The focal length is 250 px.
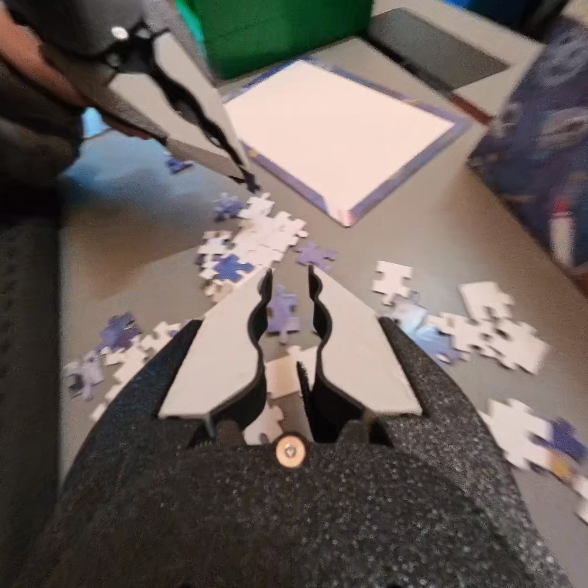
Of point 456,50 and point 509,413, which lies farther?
point 456,50

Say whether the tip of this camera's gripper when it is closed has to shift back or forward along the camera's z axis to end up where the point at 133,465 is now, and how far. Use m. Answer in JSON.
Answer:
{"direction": "back", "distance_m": 0.099}

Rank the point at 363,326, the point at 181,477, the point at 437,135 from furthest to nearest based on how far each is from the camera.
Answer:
the point at 437,135 > the point at 363,326 > the point at 181,477

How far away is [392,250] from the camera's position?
9.13 inches

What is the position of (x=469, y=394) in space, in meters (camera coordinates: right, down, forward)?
(0.123, 0.071, 0.173)

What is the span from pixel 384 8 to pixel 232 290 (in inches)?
23.60

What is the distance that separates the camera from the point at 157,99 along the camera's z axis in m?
0.176

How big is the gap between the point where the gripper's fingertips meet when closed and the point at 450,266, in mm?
154

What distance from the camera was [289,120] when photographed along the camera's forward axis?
334 millimetres

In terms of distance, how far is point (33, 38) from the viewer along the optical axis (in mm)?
169

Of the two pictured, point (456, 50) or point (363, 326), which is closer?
point (363, 326)

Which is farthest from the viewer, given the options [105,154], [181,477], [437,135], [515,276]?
[105,154]

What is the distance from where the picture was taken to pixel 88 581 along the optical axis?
37 mm

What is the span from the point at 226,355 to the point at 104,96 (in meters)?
0.198

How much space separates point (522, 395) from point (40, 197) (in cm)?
51.2

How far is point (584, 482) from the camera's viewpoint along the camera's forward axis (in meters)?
0.146

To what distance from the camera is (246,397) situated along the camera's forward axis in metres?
0.069

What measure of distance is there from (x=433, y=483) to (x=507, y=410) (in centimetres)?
17.3

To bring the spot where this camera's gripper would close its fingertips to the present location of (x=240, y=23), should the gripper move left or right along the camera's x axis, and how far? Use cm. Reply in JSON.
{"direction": "left", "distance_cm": 7.4}

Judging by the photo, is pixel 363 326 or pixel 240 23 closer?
pixel 363 326

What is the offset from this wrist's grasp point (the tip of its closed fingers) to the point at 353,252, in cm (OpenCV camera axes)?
(5.7, -2.4, 8.3)

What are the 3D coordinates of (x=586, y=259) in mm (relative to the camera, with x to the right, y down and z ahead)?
(222, -26, 188)

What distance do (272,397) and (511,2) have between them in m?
2.588

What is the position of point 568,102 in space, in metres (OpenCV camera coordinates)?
(0.200, -0.140, 0.180)

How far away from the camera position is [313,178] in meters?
0.283

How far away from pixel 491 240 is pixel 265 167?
0.250 metres

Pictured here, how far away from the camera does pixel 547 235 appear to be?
0.208 metres
